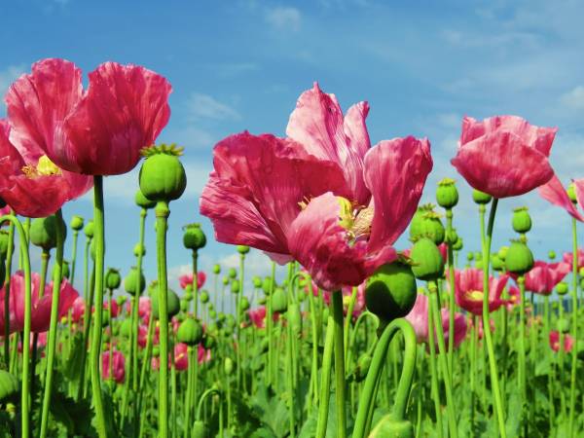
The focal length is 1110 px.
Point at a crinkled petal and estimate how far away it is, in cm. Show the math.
Pixel: (395, 185)
Opposite edges: (380, 248), (407, 137)
Apparent size = sqrt((407 - 380)**2 + (248 - 137)**2) = 114 px
Physical size ~ 5.0 cm
Depth = focal length * physical size / apparent size = 1110 * 5.0 / 114 = 48.7 cm
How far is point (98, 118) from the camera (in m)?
0.612
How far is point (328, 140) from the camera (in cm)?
51.7
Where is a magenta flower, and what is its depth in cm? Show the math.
Pixel: (317, 192)
Opposite edges: (204, 190), (420, 192)
Apparent size = sqrt((420 - 204)**2 + (192 - 190)**2) = 216 px
Physical size ~ 9.5 cm
Depth = focal length * physical size / apparent size = 1110 * 9.5 / 216 = 48.8 cm
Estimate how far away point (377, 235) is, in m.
0.484
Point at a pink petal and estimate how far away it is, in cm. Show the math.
Pixel: (333, 135)
Opposite edges: (303, 92), (368, 201)
Apparent size = sqrt((368 - 303)**2 + (201 - 92)**2) = 127 px
Physical size ~ 5.9 cm
Depth = focal length * physical size / apparent size = 1110 * 5.9 / 127 = 51.6 cm
